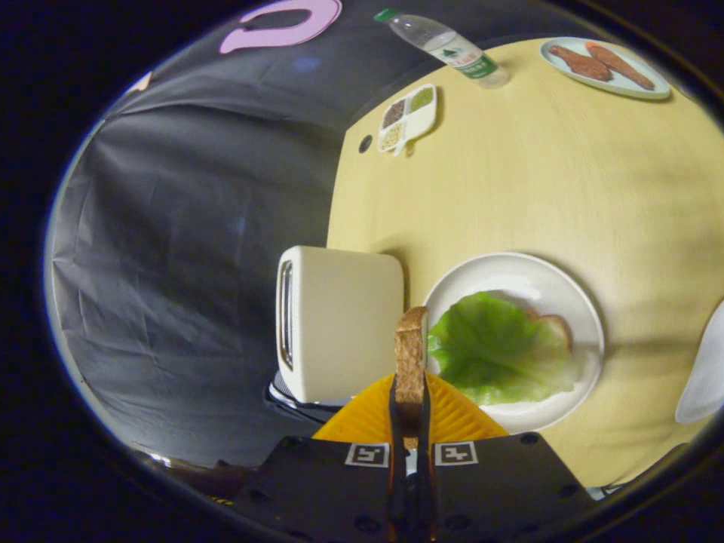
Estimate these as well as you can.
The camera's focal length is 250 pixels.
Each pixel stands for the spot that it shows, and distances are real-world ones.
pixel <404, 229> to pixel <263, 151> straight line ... 645 mm
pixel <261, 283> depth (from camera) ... 790 mm
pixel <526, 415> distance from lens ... 168 mm
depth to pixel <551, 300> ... 172 mm
